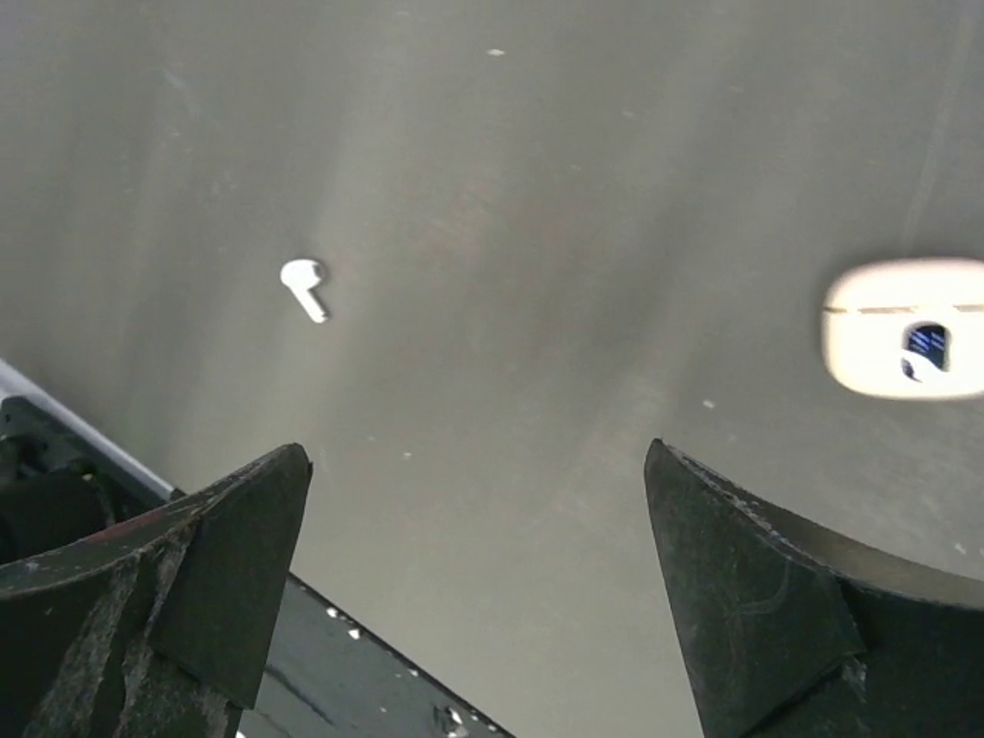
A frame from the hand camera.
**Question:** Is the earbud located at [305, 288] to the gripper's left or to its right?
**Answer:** It's left for the earbud located at [305, 288].

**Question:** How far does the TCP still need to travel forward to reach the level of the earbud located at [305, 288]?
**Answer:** 14.3 centimeters or so.

